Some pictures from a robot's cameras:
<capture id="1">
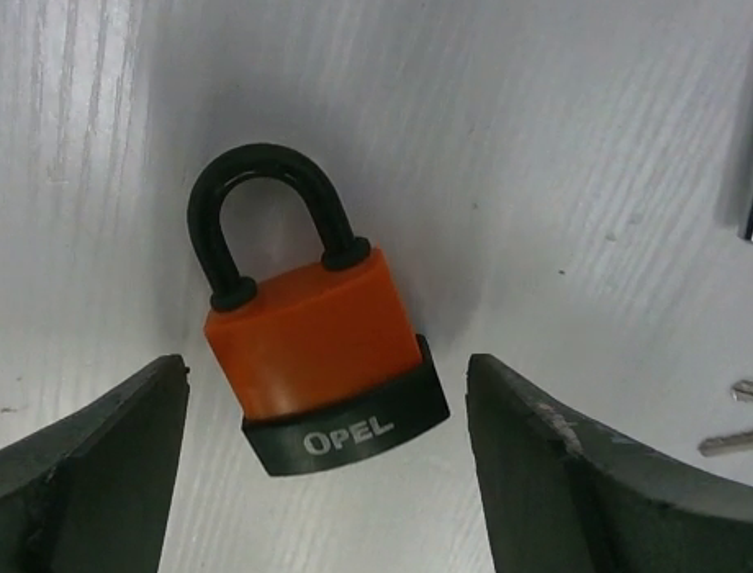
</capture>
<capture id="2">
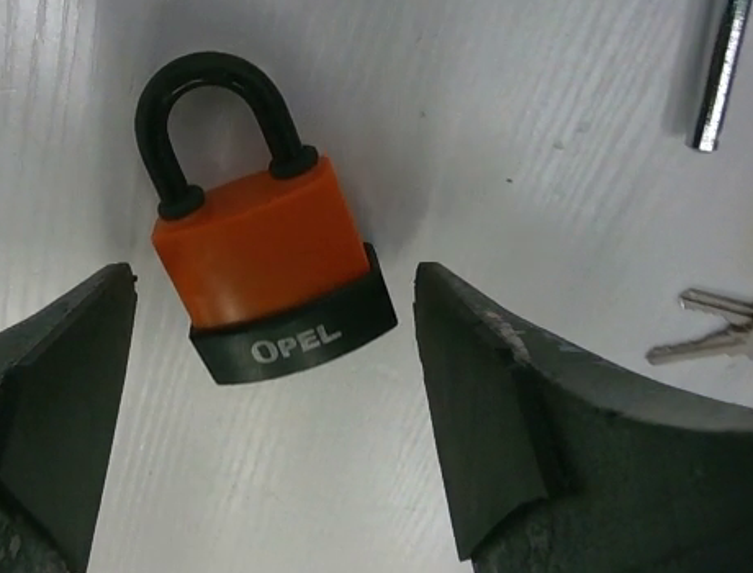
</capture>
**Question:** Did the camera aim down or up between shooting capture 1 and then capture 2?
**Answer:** down

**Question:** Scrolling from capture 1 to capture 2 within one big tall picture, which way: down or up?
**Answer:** down

